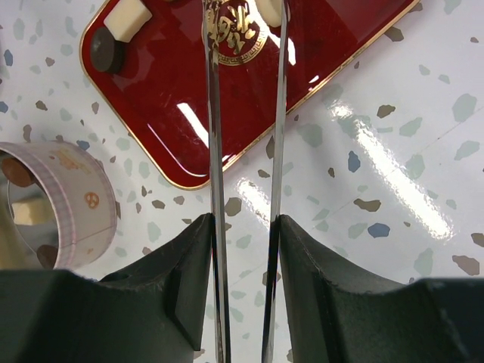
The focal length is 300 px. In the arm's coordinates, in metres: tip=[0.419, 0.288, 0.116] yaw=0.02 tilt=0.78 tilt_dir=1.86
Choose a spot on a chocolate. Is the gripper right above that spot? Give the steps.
Chocolate: at (107, 49)
Where the gripper would land: (277, 192)
Gap right in the image ≈ -0.140 m
Gap up in the image ≈ 0.119 m
Image right, in the arm's axes = (cos(yaw), sin(yaw)) = (cos(0.02), sin(0.02)) = (1.000, 0.020)
Image up, in the arm's axes = (-sin(yaw), cos(yaw)) = (-0.020, 1.000)
Move = gap right * image right + gap up * image up = -0.140 * (1.000, 0.020) + 0.119 * (-0.020, 1.000) = (-0.142, 0.116) m
Goal = tip + move = (0.419, 0.288) + (-0.142, 0.116) = (0.277, 0.404) m
Distance to move = sqrt((-0.142)^2 + 0.116^2) = 0.183 m
Lined up (within 0.02 m)? 0.183 >= 0.02, so no
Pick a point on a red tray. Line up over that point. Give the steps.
Red tray: at (156, 94)
Where the gripper would land: (277, 192)
Gap right in the image ≈ -0.106 m
Gap up in the image ≈ 0.083 m
Image right, in the arm's axes = (cos(yaw), sin(yaw)) = (cos(0.02), sin(0.02)) = (1.000, 0.020)
Image up, in the arm's axes = (-sin(yaw), cos(yaw)) = (-0.020, 1.000)
Move = gap right * image right + gap up * image up = -0.106 * (1.000, 0.020) + 0.083 * (-0.020, 1.000) = (-0.108, 0.081) m
Goal = tip + move = (0.419, 0.288) + (-0.108, 0.081) = (0.311, 0.369) m
Distance to move = sqrt((-0.108)^2 + 0.081^2) = 0.135 m
Lined up already (within 0.02 m)? 0.135 >= 0.02, so no
